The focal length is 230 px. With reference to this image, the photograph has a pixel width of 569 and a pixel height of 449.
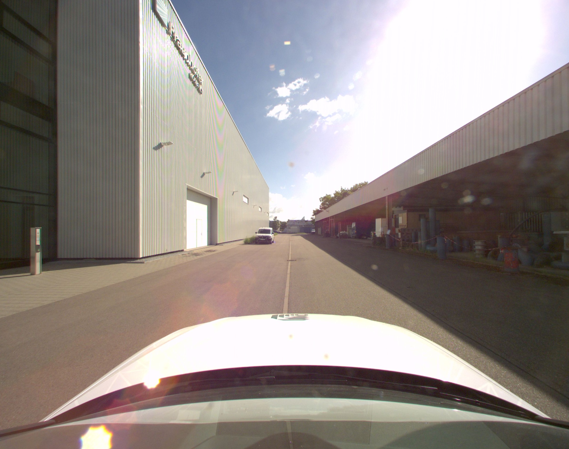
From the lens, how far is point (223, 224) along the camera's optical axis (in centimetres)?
2310

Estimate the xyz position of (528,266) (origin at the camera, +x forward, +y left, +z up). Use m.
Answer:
(7.31, -7.97, -1.38)

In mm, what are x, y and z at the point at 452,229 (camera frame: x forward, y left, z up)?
(15732, -11759, -351)

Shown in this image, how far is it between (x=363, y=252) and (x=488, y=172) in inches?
401

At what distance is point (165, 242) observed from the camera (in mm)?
12592

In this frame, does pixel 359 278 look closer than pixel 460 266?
Yes

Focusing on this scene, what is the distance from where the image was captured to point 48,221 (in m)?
10.5

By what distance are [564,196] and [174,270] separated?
88.2 ft

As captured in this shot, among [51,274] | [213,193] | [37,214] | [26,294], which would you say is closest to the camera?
[26,294]

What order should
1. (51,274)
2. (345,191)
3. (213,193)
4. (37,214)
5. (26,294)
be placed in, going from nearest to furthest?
(26,294) < (51,274) < (37,214) < (213,193) < (345,191)

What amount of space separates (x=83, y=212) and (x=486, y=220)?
1041 inches

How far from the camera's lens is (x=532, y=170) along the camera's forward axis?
47.0 feet

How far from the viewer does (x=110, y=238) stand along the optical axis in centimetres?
1045

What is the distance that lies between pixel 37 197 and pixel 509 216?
3098 cm

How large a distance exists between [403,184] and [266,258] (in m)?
10.1

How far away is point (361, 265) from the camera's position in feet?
29.2

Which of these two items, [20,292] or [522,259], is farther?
[522,259]

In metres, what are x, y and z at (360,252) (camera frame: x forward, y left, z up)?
(13.73, -4.64, -1.70)

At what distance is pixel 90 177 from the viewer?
416 inches

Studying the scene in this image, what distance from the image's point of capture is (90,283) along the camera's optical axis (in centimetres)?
612

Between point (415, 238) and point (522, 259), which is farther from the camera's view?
point (415, 238)

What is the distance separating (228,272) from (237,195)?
22210mm

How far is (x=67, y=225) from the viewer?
34.7 ft
